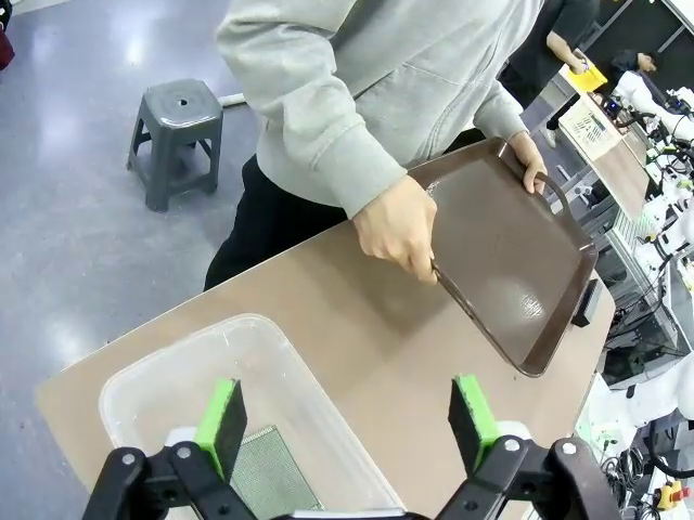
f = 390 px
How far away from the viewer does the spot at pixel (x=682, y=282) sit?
The camera is separated from the spot at pixel (x=682, y=282) by 175.9 cm.

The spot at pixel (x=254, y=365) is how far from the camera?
The spot at pixel (x=254, y=365) is at a depth of 45.7 cm.

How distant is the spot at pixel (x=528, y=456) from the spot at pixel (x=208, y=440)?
From the spot at pixel (x=208, y=440) to the spot at pixel (x=528, y=456) it is 9.2 cm.

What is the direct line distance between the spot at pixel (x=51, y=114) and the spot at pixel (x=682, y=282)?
Between the spot at pixel (x=51, y=114) and the spot at pixel (x=682, y=282), the distance is 358.3 cm.

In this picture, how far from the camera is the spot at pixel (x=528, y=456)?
The camera sees the spot at pixel (x=528, y=456) at a depth of 9.4 cm.

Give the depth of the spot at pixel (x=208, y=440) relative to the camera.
The spot at pixel (x=208, y=440) appears at a camera distance of 10.0 cm.

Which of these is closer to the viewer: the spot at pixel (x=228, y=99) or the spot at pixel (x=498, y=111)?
For the spot at pixel (x=228, y=99) versus the spot at pixel (x=498, y=111), closer to the camera is the spot at pixel (x=498, y=111).

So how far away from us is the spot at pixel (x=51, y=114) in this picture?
As far as I can tell, the spot at pixel (x=51, y=114) is 138.5 cm from the camera.

